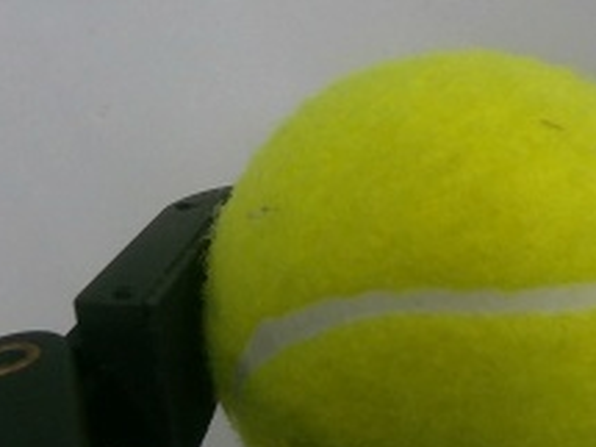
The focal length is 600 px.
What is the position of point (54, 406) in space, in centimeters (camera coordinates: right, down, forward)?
(-2.5, 1.9, 6.7)

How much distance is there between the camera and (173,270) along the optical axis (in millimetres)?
81

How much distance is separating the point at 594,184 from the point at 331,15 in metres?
0.13

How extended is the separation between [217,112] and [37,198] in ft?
0.18

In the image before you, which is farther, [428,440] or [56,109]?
[56,109]

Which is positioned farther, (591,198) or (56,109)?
(56,109)

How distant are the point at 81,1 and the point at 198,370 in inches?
5.78

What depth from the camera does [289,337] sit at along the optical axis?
0.07 metres

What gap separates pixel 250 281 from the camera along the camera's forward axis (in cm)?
7.0

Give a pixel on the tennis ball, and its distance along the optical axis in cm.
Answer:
[464,315], 5.7 cm

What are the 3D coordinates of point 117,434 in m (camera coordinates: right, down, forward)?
(-0.022, 0.026, 0.080)

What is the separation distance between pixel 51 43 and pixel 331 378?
0.16 metres

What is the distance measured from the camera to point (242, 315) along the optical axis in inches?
2.80

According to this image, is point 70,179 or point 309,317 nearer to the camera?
point 309,317

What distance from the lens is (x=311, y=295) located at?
0.209ft

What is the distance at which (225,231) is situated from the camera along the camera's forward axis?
0.08 m

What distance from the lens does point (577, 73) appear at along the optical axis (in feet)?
0.51

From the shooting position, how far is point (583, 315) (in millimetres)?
56
